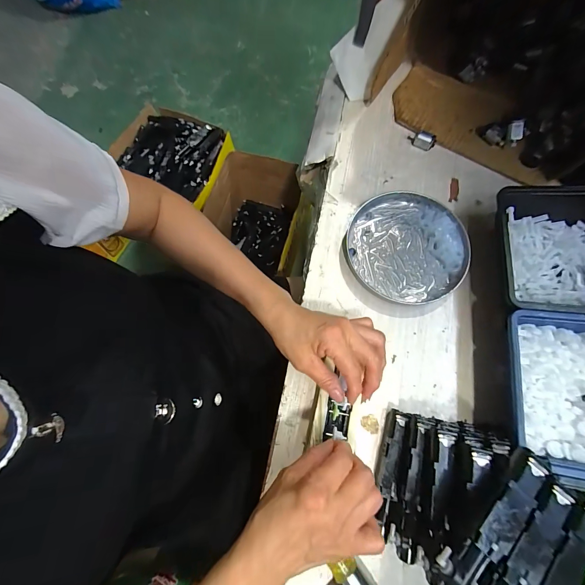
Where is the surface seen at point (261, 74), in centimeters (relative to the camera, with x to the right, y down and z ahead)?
(-14.3, -99.6, 135.6)

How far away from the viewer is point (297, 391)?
33.4 cm

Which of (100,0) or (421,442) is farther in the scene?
(100,0)

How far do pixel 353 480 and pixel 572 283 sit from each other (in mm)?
344

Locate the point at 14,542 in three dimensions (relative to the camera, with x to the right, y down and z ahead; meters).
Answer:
(-0.148, 0.133, 0.158)

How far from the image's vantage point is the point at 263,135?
1335 millimetres

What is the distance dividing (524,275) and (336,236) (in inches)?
8.69

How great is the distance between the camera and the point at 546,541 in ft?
0.70

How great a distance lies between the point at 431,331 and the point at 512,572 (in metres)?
0.21

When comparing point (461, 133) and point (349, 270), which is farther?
point (461, 133)

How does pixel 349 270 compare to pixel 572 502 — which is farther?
pixel 349 270

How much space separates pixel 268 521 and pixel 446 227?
36.1 cm

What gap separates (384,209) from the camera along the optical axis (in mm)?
395

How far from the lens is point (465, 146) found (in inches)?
16.62

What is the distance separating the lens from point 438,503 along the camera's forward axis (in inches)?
10.12

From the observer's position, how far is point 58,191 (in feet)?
0.66

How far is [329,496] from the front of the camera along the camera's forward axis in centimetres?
22.0

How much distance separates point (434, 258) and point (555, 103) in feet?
0.92

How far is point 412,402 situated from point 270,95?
4.796ft

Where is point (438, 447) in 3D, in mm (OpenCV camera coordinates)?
(131, 140, 267)

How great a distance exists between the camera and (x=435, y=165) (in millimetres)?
412

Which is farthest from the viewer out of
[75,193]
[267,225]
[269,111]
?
[269,111]

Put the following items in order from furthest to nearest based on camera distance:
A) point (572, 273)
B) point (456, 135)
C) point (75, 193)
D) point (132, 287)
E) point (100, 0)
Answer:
point (100, 0)
point (456, 135)
point (572, 273)
point (132, 287)
point (75, 193)
